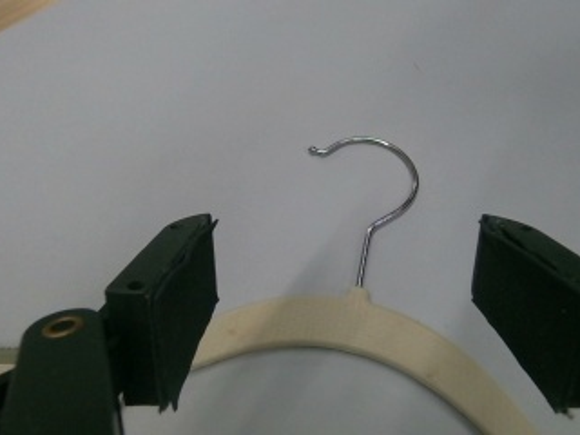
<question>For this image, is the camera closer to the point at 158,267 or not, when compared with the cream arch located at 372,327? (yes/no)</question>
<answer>Yes</answer>
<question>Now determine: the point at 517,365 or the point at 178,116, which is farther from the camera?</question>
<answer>The point at 178,116</answer>
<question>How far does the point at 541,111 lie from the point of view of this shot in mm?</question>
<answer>~195mm</answer>
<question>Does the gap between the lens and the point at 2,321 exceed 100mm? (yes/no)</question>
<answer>Yes</answer>
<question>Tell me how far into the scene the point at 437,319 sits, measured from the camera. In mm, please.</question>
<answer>~143mm</answer>
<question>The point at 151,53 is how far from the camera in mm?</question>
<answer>~230mm</answer>
